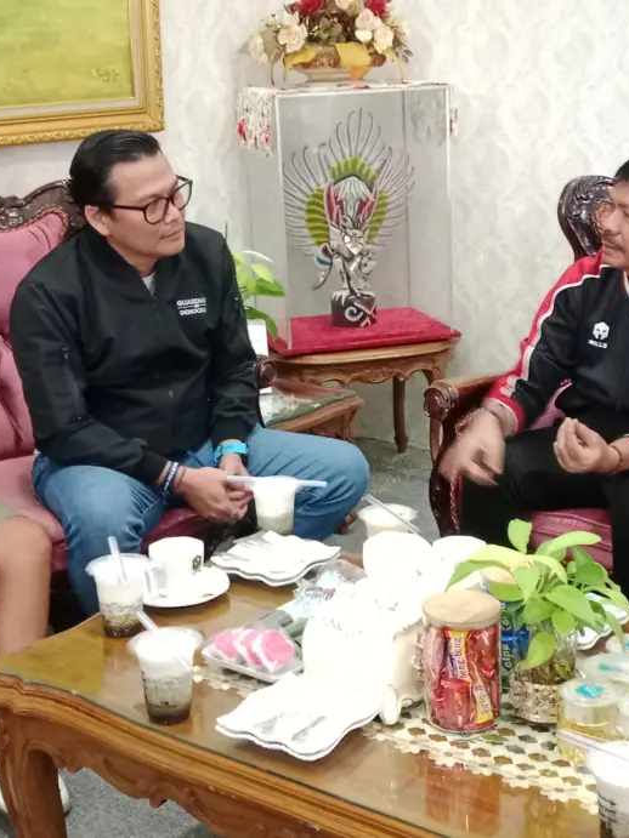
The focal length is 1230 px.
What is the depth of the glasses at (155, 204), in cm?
237.2
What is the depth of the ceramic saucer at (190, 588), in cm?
191.2
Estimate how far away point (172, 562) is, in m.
1.884
